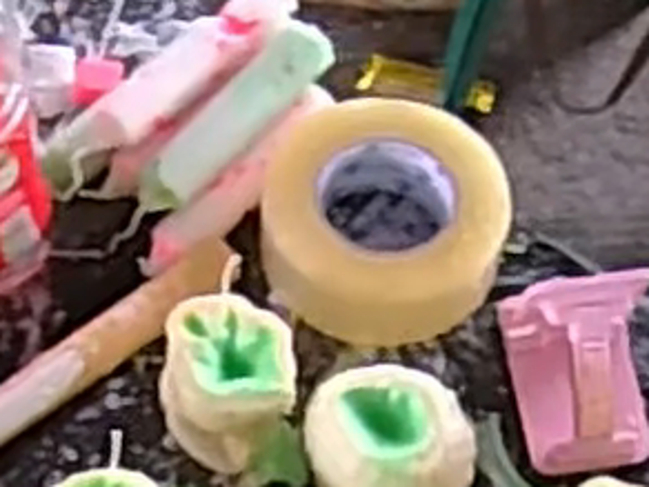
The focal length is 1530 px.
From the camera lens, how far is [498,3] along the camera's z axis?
1.613m

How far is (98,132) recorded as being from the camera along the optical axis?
2.792 feet

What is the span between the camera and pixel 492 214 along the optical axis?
0.831 m

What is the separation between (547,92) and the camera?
5.902 ft

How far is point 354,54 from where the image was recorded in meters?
1.885

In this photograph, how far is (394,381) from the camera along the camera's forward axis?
738 millimetres

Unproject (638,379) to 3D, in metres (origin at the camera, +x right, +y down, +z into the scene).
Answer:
(0.170, 0.074, 0.830)

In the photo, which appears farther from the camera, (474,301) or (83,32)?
(83,32)

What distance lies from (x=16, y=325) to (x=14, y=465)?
0.084 meters

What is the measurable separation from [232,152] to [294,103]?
0.047 m

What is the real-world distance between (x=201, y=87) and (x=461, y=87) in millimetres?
852

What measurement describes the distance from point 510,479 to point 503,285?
4.50 inches

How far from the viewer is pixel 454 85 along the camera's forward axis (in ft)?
5.504

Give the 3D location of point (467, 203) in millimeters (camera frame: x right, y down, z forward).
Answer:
(77, -21, 831)

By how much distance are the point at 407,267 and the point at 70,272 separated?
19.2 centimetres

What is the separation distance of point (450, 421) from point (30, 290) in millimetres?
259

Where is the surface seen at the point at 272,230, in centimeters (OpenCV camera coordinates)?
(-2.8, -0.7, 83.3)

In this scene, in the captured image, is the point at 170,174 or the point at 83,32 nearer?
the point at 170,174

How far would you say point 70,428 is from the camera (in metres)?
0.801

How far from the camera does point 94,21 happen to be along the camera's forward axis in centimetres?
95.3
